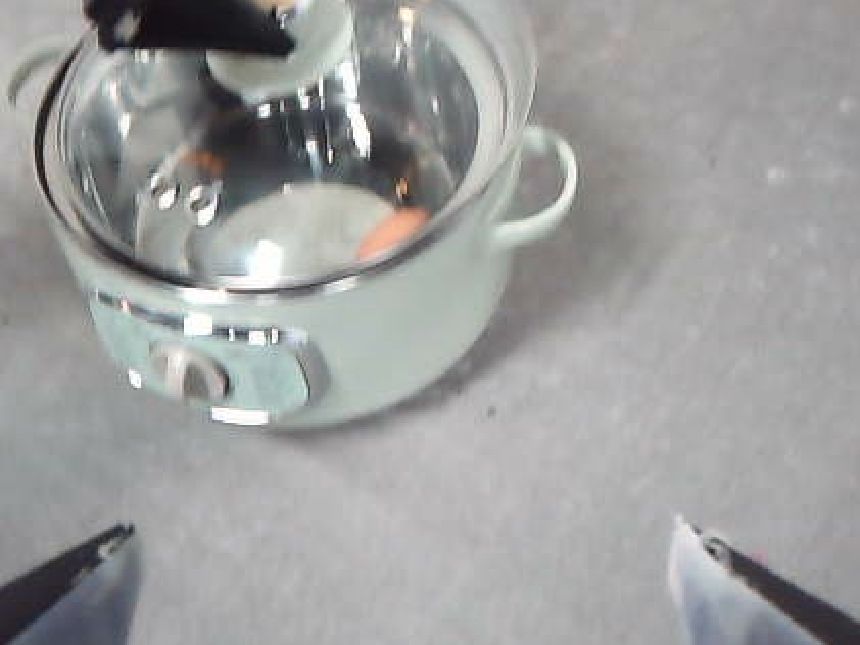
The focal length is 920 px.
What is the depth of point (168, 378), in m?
0.431
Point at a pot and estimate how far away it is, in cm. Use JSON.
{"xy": [289, 231], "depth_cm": 56.7}
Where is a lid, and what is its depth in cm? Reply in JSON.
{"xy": [225, 170], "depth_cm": 56.5}
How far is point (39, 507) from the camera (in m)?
0.496
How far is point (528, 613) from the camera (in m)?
0.459
